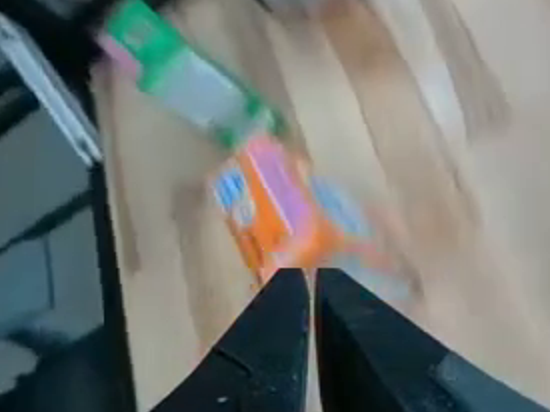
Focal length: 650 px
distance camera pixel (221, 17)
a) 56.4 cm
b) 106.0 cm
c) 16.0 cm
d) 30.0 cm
a
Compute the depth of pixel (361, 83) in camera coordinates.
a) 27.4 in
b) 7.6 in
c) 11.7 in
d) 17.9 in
d
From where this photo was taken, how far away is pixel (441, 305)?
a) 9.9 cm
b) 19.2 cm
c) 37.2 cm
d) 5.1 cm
c
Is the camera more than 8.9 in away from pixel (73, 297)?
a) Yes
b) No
a
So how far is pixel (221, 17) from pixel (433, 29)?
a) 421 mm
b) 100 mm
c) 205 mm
c
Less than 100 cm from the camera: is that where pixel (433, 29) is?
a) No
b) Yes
b
